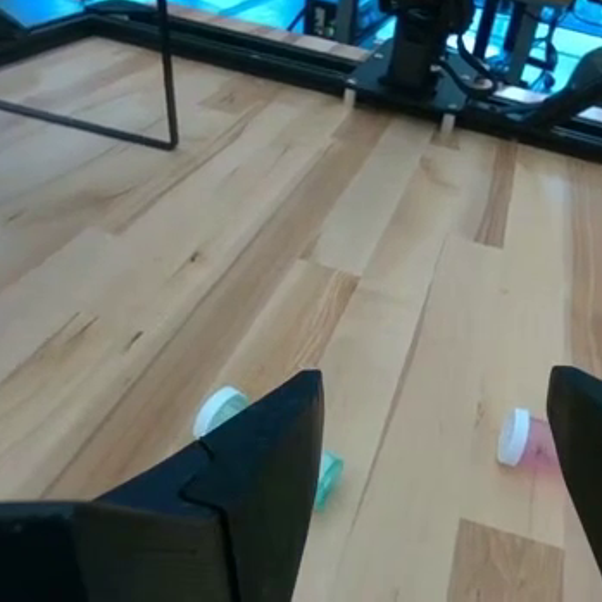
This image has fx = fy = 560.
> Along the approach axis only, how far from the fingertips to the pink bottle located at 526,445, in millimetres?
124 millimetres
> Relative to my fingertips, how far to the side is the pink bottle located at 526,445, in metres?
Right by 0.055 metres
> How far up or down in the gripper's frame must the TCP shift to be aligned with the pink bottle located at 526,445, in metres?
Down by 0.098 metres
